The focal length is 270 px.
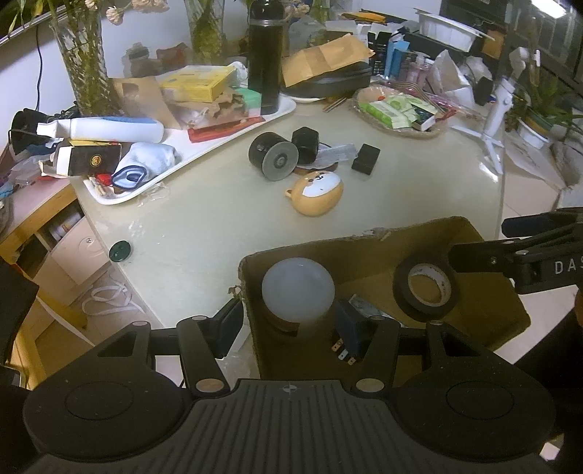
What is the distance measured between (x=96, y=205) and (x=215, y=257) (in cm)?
22.6

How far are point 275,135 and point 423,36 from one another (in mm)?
778

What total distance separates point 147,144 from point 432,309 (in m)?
0.423

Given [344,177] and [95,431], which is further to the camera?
[344,177]

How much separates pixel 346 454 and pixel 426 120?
59.5 centimetres

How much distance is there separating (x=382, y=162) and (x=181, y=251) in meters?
0.342

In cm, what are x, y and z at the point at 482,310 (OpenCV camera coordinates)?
(19.6, 6.8, 21.7)

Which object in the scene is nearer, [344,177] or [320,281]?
[320,281]

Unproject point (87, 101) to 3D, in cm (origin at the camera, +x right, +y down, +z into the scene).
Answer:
(-34.8, -24.4, 32.3)

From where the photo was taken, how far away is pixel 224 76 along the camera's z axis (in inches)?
15.13

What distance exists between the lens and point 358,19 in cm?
69.1

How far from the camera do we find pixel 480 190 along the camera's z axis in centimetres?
40.5

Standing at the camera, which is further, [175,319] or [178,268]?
[178,268]

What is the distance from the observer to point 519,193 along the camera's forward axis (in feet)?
3.096

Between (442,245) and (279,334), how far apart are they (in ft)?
0.664

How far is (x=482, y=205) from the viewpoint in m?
0.379

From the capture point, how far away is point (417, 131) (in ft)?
1.575

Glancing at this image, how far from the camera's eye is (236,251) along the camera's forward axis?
0.972ft

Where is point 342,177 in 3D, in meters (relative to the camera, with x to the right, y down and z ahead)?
(0.079, -0.097, 0.388)

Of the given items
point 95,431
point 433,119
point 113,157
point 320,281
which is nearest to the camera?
point 95,431

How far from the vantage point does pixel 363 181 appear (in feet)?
1.265

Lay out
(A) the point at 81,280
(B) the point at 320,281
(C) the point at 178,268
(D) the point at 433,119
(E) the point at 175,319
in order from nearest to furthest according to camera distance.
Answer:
(B) the point at 320,281 → (E) the point at 175,319 → (C) the point at 178,268 → (D) the point at 433,119 → (A) the point at 81,280

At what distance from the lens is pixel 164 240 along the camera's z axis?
29.9cm
